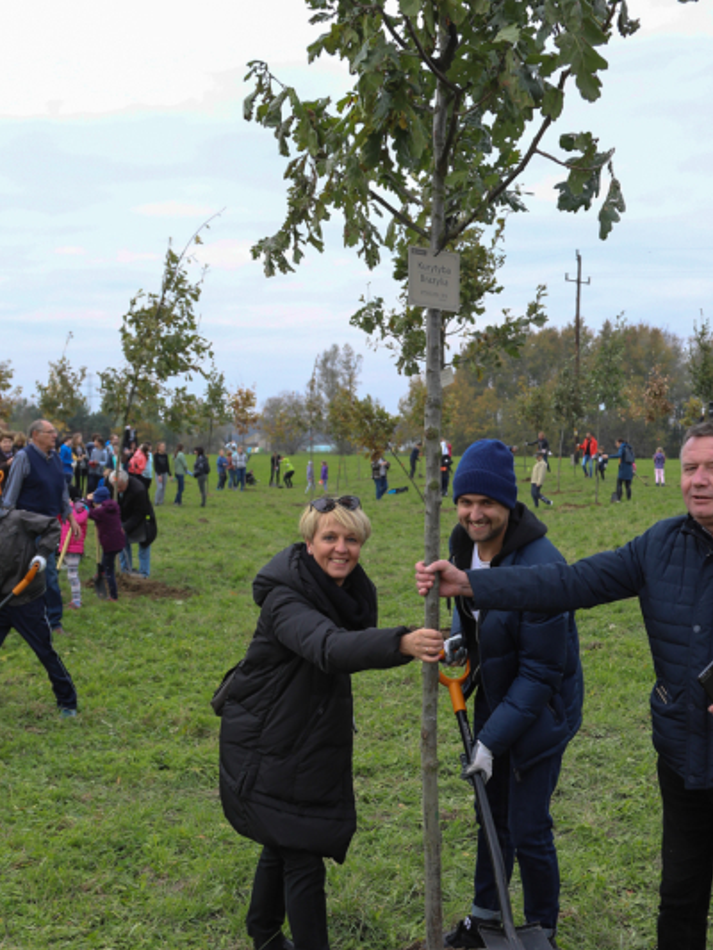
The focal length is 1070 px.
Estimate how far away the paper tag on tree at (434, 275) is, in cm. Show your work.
Opposite edges: (430, 248), (430, 307)
Real span ≈ 18.4 cm
Apparent span = 307 - 248 = 59 px
Depth = focal length · real span / apparent span = 1070 · 18.4 / 59 = 333.7 cm
